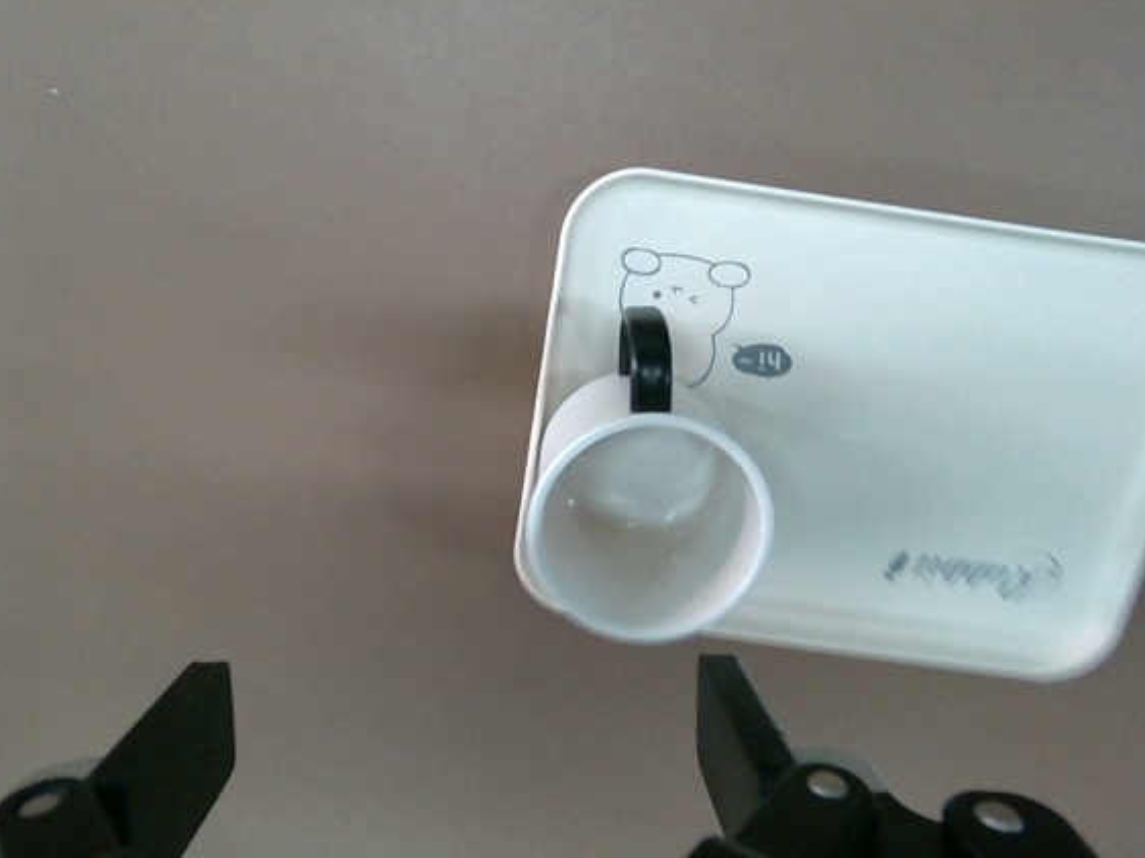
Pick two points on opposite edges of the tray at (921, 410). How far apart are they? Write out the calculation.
Real size ≈ 22.8 cm
Edges: (819, 649), (886, 206)
Apparent size = √((886 − 819)² + (649 − 206)²) = 448 px
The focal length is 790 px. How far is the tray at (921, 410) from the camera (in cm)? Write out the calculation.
Depth = focal length × real size ÷ apparent size = 790 × 22.8 ÷ 448 = 40.2 cm
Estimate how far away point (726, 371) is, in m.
0.38
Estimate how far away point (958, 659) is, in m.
0.41
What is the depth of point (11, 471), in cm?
40.1
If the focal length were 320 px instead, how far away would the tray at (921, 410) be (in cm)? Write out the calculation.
Depth = focal length × real size ÷ apparent size = 320 × 22.8 ÷ 448 = 16.3 cm
